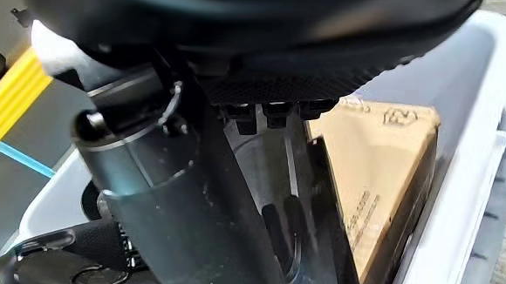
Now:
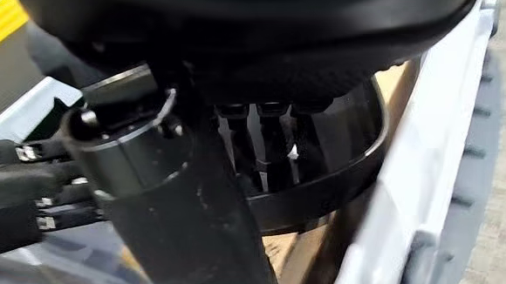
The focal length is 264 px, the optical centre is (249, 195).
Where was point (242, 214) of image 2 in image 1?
on the gripper
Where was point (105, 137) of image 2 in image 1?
on the gripper
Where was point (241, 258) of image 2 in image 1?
on the gripper
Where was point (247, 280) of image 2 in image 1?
on the gripper
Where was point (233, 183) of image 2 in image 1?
on the gripper
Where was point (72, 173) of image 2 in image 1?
out of view
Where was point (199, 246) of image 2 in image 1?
on the gripper
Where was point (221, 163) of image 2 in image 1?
on the gripper
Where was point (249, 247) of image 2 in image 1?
on the gripper
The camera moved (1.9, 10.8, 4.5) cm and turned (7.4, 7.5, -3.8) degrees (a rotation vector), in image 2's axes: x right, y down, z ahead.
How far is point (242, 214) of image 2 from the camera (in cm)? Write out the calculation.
Match in image 1: it moves with the camera, so can't triangulate
Depth ≈ 6.2 cm
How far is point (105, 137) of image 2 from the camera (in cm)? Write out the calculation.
Match in image 1: it moves with the camera, so can't triangulate
Depth ≈ 4.9 cm
